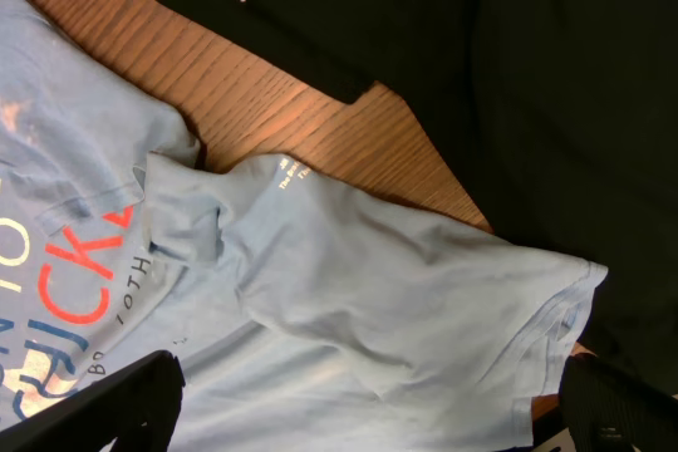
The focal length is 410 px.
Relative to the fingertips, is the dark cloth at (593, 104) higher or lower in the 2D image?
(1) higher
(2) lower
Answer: 1
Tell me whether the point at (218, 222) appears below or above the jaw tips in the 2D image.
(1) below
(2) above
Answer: 2
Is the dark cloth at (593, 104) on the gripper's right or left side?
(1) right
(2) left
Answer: 1
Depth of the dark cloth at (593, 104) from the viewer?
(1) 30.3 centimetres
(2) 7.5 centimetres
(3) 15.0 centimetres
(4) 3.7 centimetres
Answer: 1
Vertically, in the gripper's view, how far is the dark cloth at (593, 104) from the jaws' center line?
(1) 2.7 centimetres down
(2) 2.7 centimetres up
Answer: 2
